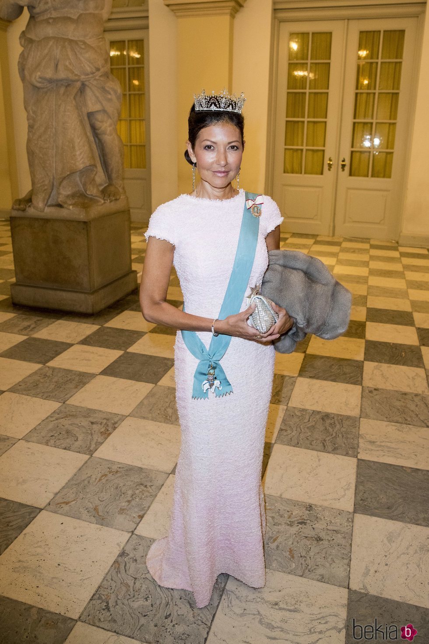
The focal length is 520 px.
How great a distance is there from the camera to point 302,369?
360 cm

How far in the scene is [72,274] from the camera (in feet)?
14.6

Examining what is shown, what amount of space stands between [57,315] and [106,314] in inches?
16.3

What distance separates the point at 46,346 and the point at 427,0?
6.68 meters

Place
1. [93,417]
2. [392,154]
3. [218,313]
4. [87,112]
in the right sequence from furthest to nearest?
[392,154] > [87,112] > [93,417] > [218,313]

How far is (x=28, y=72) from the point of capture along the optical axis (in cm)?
422

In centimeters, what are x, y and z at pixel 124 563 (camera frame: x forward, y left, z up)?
(192, 33, -89)

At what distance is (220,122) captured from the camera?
1419 mm

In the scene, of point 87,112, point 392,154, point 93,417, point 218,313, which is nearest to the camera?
point 218,313

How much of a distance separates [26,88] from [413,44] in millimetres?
5712

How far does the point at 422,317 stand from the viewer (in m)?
4.65

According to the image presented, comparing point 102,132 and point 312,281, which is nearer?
point 312,281

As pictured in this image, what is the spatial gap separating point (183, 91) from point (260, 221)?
7040 mm

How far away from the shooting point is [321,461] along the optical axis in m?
2.54

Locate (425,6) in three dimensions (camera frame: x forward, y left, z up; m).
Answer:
(7.08, -2.87, 4.29)

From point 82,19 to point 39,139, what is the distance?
1.01 metres

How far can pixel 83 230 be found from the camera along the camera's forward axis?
14.1 feet

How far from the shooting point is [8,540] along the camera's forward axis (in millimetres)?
2018

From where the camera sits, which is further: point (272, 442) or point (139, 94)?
point (139, 94)

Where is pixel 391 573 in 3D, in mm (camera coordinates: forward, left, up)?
(1888, -642, -912)

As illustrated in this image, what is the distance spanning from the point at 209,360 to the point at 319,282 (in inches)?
15.6

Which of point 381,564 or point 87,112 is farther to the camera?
point 87,112

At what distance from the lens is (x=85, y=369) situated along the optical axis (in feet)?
11.5
